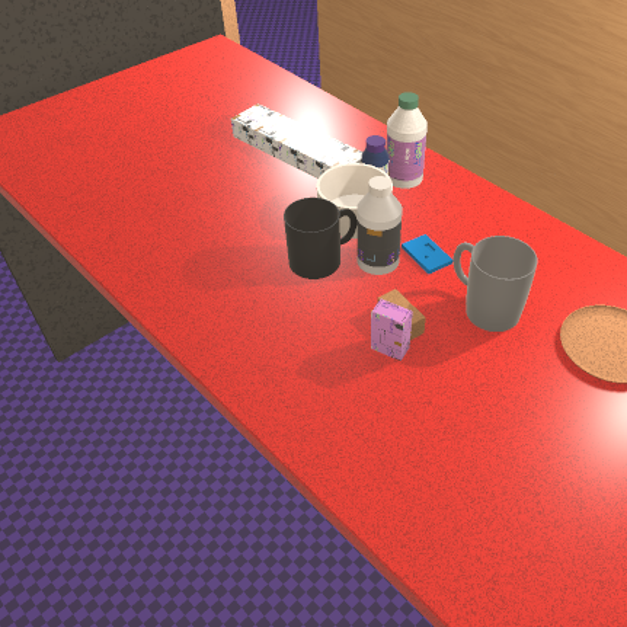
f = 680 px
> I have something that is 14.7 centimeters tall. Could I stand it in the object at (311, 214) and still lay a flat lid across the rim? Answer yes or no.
no
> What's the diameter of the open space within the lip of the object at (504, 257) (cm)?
7.9
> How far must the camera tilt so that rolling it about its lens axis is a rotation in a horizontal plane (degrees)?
43
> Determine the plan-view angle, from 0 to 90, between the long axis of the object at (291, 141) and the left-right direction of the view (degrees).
42
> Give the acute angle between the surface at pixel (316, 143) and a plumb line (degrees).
90
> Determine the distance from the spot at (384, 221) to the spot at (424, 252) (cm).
11.3
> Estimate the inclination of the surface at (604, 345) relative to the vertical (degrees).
90
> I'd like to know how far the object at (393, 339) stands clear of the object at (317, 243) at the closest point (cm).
13.3
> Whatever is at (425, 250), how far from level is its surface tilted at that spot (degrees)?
3
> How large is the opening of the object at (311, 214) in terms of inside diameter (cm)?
7.4
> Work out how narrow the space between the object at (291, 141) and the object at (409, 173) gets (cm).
3.0
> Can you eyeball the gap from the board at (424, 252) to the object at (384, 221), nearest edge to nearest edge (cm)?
1.4
